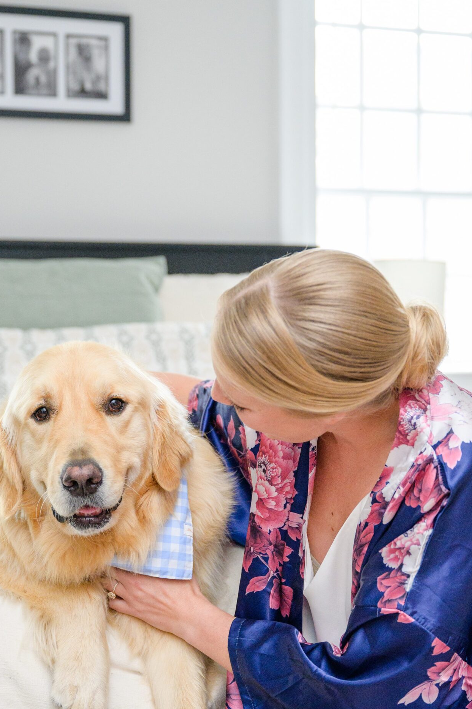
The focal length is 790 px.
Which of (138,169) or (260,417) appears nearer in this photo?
(260,417)

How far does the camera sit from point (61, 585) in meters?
1.30

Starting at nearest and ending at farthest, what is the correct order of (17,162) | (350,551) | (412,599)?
(412,599)
(350,551)
(17,162)

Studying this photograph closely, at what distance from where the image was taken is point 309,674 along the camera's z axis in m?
1.11

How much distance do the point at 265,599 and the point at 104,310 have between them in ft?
5.76

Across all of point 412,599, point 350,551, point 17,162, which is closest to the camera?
point 412,599

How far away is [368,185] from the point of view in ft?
14.6

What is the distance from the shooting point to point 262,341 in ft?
3.76

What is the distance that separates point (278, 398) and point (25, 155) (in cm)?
269

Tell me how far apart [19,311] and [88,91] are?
1.28 m

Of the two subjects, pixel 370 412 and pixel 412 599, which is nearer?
pixel 412 599

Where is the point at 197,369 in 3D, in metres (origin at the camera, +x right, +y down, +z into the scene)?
(-0.13, 0.05, 2.65)

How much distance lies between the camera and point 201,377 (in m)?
2.60

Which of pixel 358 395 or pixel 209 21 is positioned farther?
pixel 209 21

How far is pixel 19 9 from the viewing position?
11.3ft

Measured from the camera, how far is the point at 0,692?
1128 millimetres

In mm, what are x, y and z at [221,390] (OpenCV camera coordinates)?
(-23, 59, 1302)

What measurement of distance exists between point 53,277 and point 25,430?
5.33ft

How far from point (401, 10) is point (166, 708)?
4.16 m

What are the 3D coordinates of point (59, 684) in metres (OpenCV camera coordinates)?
(-0.26, 0.49, 1.14)

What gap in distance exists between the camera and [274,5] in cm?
384

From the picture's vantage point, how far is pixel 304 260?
3.90ft

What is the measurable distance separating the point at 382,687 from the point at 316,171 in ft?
11.3
